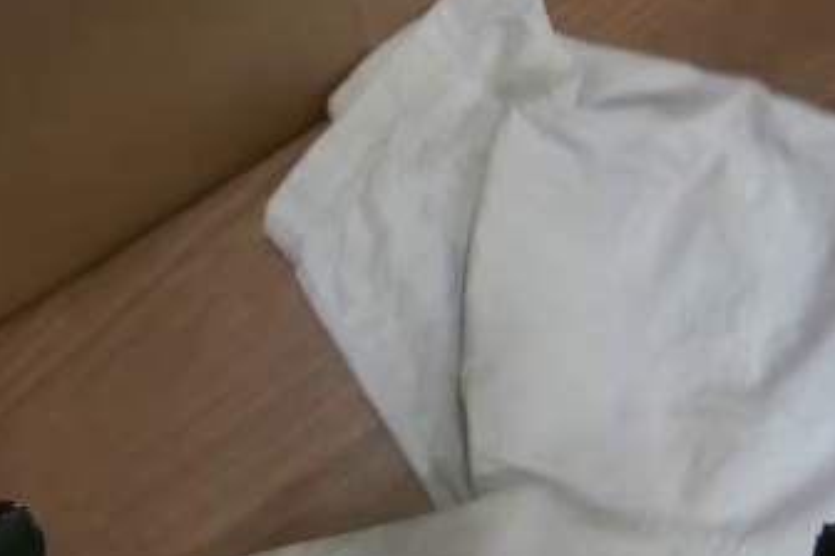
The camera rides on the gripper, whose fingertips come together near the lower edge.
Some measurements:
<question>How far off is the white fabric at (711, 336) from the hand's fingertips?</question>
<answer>It's 344 millimeters.</answer>
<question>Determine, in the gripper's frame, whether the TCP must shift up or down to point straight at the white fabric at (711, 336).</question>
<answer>It's down in the gripper's frame.</answer>
